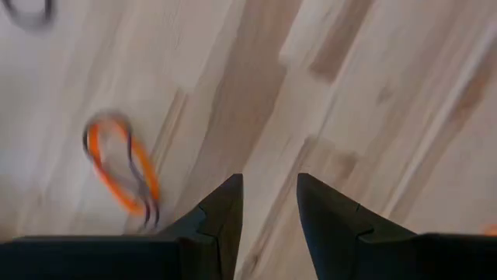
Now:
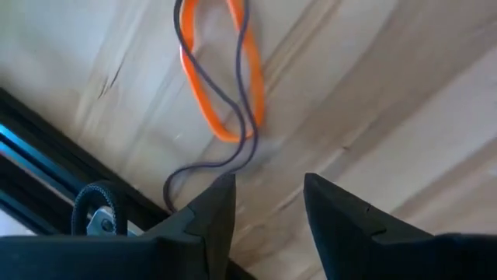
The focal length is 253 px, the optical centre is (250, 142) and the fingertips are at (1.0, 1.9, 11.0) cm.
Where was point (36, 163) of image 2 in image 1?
out of view
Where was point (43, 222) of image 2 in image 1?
out of view
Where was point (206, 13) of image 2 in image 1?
[105, 136]
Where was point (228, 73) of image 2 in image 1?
[126, 168]
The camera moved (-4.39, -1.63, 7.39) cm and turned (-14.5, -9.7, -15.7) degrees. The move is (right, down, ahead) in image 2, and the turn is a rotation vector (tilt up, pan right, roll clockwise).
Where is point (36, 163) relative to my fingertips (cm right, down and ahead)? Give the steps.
Match in image 1: out of view, so can't triangulate
Depth ≈ 15.1 cm
Right of the camera ≈ -13.0 cm
Down from the camera ≈ 1.3 cm
Offset = (right, down, depth) - fingertips = (-13.0, 1.3, 15.1) - (1.0, 1.9, 11.0) = (-14.0, -0.6, 4.1) cm
Would closing now pinch that exact spot? no
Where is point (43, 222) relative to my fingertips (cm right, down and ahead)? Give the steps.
Match in image 1: out of view, so can't triangulate
Depth ≈ 16.7 cm
Right of the camera ≈ -13.9 cm
Down from the camera ≈ 5.4 cm
Offset = (right, down, depth) - fingertips = (-13.9, 5.4, 16.7) - (1.0, 1.9, 11.0) = (-14.9, 3.5, 5.7) cm
Would closing now pinch that exact spot? no
